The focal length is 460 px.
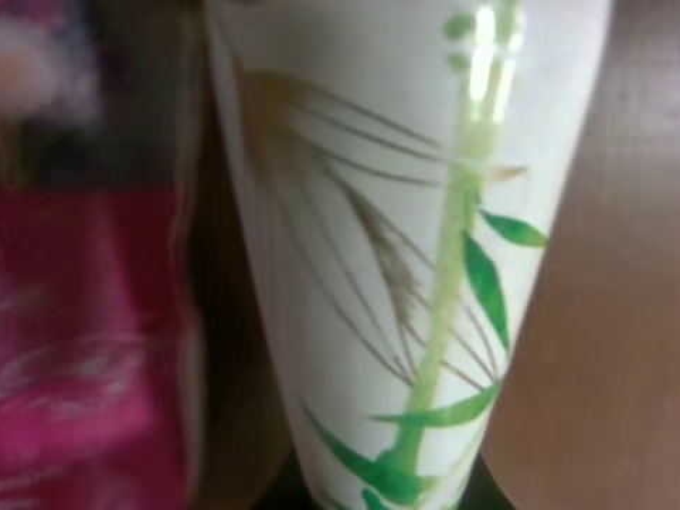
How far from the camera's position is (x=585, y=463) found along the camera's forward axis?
0.494 feet

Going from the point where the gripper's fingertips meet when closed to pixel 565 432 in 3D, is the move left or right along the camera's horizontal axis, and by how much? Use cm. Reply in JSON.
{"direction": "right", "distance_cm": 6.9}

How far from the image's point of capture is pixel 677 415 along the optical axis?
148mm

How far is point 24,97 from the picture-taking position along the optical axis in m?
0.11

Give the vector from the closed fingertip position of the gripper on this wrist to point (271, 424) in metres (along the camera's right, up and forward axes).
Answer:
(-0.028, -0.017, 0.046)

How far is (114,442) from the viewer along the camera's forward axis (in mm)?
127

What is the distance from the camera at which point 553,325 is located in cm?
14.1

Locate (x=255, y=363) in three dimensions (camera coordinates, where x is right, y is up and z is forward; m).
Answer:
(-0.024, -0.031, 0.134)

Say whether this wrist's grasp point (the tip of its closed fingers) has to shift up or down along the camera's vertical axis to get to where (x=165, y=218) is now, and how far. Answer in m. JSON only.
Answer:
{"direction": "up", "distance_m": 0.044}

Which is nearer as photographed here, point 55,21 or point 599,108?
point 55,21

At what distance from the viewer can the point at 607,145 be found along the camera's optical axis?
0.13m

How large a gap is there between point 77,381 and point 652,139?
0.569 ft

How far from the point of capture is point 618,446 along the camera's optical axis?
15.0 centimetres

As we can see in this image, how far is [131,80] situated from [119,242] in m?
0.04

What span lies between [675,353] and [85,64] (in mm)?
189

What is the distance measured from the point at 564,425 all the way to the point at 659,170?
87 millimetres

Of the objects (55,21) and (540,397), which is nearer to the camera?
(55,21)

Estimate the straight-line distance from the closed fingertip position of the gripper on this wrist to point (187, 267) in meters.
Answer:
0.06

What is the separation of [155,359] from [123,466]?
0.03 metres

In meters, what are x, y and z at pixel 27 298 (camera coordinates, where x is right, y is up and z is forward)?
(-0.074, -0.010, 0.115)

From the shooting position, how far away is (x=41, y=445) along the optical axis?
12.3 centimetres

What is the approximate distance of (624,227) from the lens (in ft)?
0.44

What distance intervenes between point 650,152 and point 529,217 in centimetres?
4.4

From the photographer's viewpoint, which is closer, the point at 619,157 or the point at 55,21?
the point at 55,21

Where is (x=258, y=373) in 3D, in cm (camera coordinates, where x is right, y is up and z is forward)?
(-2.3, -3.4, 13.5)
